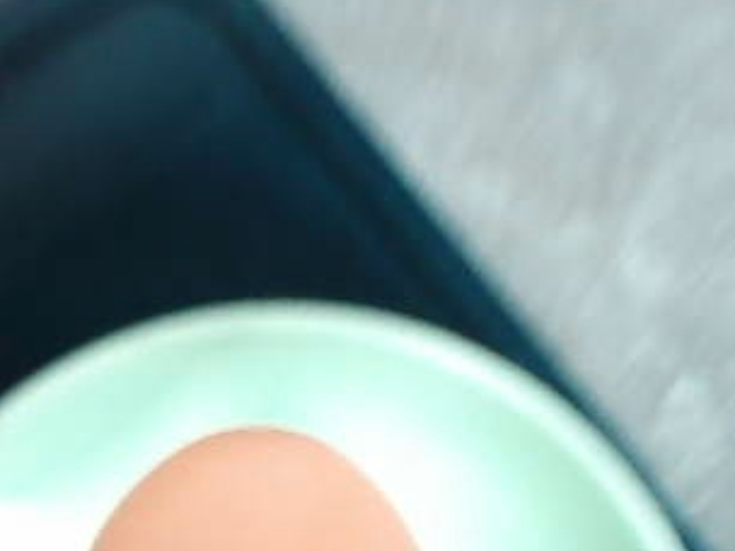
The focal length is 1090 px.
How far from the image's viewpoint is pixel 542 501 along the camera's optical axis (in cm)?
18.5

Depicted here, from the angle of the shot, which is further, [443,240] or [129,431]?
[443,240]

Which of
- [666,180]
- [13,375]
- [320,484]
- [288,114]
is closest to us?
[320,484]

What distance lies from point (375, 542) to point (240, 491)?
15 millimetres

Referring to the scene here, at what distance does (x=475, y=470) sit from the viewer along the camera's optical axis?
7.48 inches

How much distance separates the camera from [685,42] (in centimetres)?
27.1

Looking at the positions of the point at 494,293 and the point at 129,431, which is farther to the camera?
the point at 494,293

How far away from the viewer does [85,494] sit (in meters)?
0.183

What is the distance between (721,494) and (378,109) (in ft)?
0.374

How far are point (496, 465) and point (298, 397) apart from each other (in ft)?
0.116

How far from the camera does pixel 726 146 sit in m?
0.268

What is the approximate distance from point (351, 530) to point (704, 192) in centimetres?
17.6

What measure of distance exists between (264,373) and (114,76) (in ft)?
0.287

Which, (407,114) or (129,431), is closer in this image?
(129,431)

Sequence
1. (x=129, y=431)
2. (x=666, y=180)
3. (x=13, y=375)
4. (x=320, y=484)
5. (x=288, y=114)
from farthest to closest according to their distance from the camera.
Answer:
(x=666, y=180) → (x=288, y=114) → (x=13, y=375) → (x=129, y=431) → (x=320, y=484)

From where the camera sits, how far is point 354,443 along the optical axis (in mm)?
193

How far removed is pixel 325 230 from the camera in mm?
237

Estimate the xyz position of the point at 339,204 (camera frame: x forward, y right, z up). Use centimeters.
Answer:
(23.9, -0.6, 1.5)

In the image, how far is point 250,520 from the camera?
11.0 centimetres

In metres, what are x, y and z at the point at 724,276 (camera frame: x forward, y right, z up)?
(0.261, 0.081, -0.001)

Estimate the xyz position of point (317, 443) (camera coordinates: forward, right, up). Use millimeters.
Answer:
(122, -5, -19)

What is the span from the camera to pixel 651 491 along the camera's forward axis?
0.792 feet

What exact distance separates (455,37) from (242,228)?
68 mm
